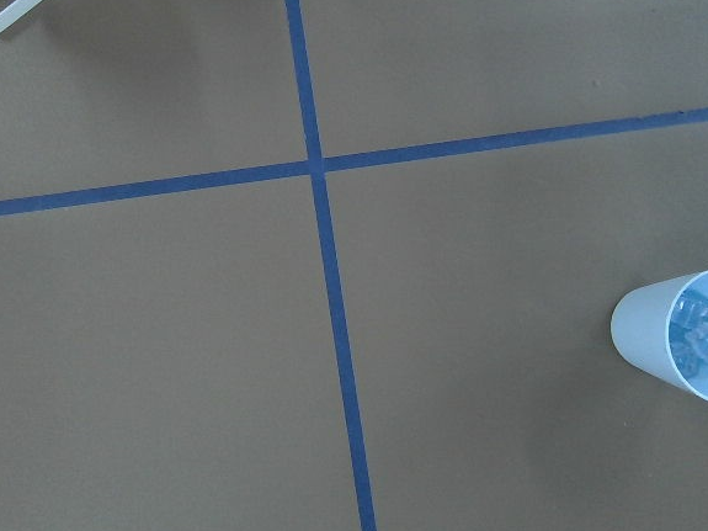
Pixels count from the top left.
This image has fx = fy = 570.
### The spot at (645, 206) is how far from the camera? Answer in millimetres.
407 mm

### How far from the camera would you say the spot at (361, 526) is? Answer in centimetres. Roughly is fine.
39 cm

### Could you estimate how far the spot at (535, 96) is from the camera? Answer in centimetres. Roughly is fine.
41 cm

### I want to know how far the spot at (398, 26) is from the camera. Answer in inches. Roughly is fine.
16 in

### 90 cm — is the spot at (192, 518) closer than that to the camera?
Yes

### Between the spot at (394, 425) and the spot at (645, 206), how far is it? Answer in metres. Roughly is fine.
0.23 m

